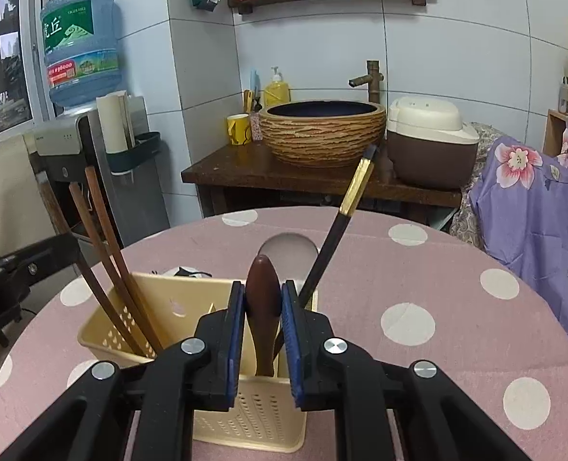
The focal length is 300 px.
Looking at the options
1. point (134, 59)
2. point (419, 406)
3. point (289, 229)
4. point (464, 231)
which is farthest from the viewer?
point (134, 59)

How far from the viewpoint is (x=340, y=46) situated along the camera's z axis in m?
0.916

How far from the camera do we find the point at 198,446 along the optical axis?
0.212 metres

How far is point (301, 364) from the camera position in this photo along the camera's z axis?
0.074 meters

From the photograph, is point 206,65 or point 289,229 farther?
point 206,65

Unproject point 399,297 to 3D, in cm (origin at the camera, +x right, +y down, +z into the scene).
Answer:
(15.5, 9.0, 36.7)

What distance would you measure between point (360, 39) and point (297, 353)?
111.0 centimetres

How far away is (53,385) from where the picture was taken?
244mm

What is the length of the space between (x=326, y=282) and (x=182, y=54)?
803mm

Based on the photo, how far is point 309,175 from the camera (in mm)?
748

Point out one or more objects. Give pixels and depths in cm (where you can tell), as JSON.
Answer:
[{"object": "gold band", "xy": [355, 188]}, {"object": "dark wooden spoon", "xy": [262, 303], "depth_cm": 11.7}, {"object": "holder", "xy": [105, 333], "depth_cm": 16.8}]

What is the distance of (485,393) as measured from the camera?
0.733 feet

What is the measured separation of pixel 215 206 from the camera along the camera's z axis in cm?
91.9

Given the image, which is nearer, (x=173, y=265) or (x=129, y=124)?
(x=173, y=265)

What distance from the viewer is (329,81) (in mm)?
1002

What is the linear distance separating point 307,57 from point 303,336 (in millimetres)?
1126

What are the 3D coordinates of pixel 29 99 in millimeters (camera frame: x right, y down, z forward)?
(-912, -465, 684)

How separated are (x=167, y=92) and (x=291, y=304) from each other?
90.8 centimetres
